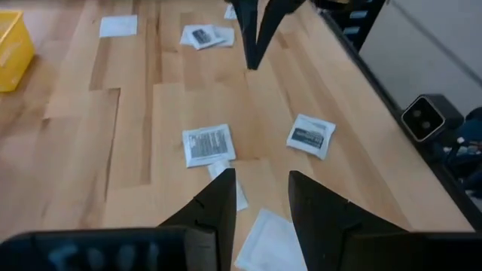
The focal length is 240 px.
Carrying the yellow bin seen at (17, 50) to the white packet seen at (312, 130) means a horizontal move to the right in the frame.
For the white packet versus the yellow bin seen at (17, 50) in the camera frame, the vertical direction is down.
